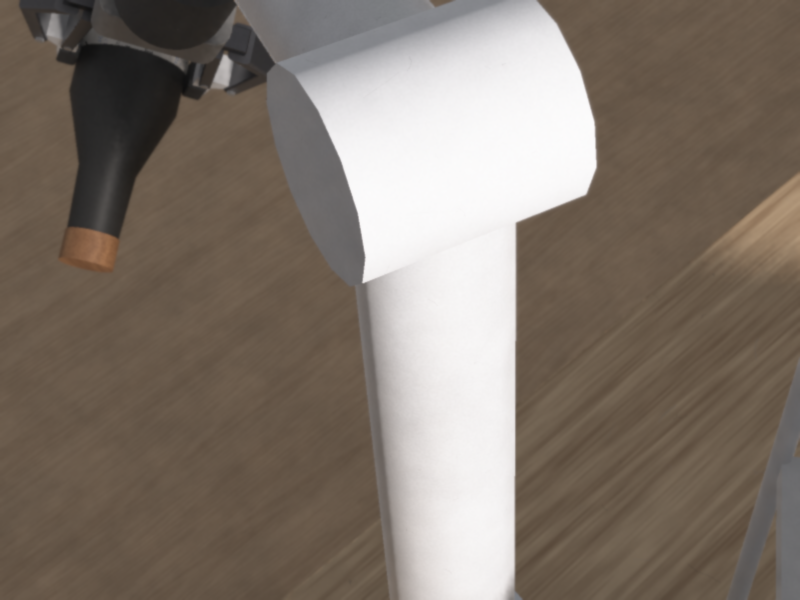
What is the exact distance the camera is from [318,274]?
6.114ft

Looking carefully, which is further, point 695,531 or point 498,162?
point 695,531

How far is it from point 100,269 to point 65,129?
4.148 ft

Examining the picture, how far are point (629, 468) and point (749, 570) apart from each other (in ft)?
0.379

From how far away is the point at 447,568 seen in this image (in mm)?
545

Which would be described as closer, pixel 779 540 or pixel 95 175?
pixel 779 540

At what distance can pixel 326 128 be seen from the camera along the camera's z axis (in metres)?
0.387

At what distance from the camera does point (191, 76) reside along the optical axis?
2.710ft

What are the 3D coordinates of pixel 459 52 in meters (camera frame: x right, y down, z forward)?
(0.016, -0.066, 0.400)

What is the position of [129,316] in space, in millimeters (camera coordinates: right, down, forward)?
(-328, 20, 1829)

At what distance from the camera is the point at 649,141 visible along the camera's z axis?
1995 mm

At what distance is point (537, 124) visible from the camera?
0.402 meters

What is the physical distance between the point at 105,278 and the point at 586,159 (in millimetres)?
1512

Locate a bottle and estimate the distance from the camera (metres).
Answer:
(114, 139), 0.810 metres

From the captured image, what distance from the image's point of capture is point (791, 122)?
6.598 ft

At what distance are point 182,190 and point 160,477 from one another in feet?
1.438

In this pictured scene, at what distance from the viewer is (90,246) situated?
2.643 ft

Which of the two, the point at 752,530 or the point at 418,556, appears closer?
the point at 418,556
